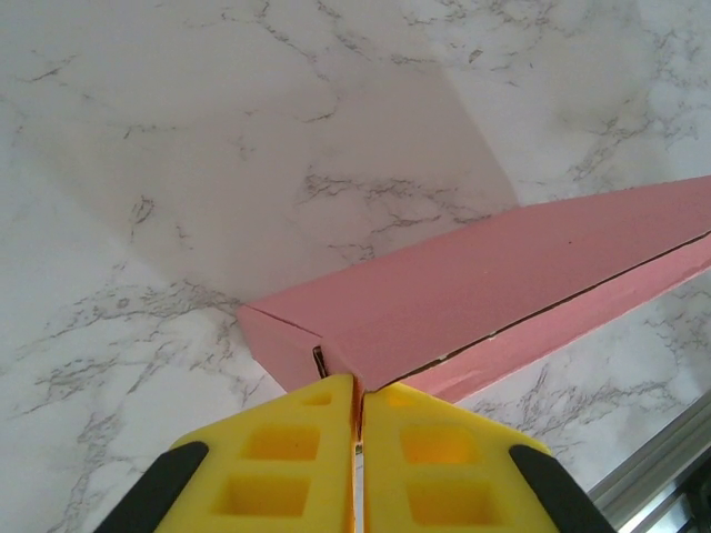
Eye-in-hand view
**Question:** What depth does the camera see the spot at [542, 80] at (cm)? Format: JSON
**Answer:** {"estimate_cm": 30.6}

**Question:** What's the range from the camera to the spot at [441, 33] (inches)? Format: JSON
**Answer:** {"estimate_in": 10.8}

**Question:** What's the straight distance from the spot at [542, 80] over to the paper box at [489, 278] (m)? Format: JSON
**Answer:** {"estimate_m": 0.243}

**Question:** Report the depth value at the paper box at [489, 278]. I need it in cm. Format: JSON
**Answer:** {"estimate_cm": 12.7}

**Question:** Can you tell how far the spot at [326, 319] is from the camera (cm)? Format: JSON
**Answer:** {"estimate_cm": 13.3}

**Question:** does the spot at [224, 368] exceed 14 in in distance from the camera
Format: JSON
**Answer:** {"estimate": false}

